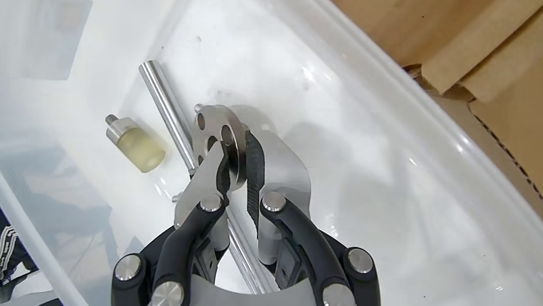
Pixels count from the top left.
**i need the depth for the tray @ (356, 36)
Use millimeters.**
123 millimetres

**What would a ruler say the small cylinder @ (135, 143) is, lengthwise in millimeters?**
63 millimetres

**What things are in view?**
Gripper, flange, rod, small bottle, bin, cardboard

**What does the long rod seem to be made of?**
It seems to be made of shiny metal.

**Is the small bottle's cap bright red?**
No, the cap is silvery grey.

